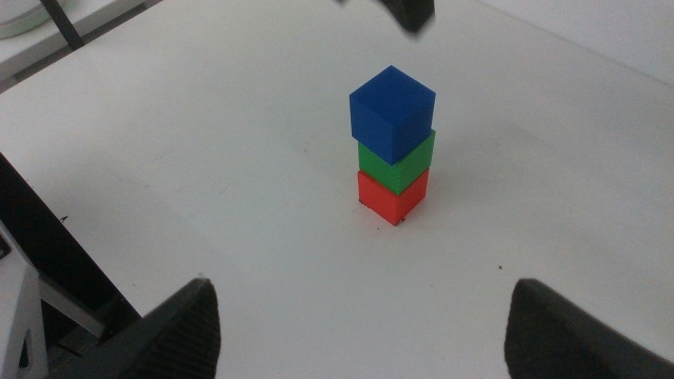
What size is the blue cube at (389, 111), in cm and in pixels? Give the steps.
Actual size ~ 7.1 cm
Edges: (358, 89), (425, 138)
Apparent size = sqrt((425 - 358)**2 + (138 - 89)**2) = 83 px
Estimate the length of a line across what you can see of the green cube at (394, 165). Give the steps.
Actual size ~ 6.2 cm
Edges: (364, 171), (431, 159)
Apparent size = sqrt((431 - 364)**2 + (171 - 159)**2) = 68 px
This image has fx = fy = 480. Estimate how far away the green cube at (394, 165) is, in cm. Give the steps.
Distance = focal length * actual size / apparent size = 480 * 6.2 / 68 = 43.8 cm
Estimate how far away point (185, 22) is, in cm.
68.3
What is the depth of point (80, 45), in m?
0.690
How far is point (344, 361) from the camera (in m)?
0.411
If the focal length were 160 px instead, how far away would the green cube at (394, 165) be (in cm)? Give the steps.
Distance = focal length * actual size / apparent size = 160 * 6.2 / 68 = 14.6 cm
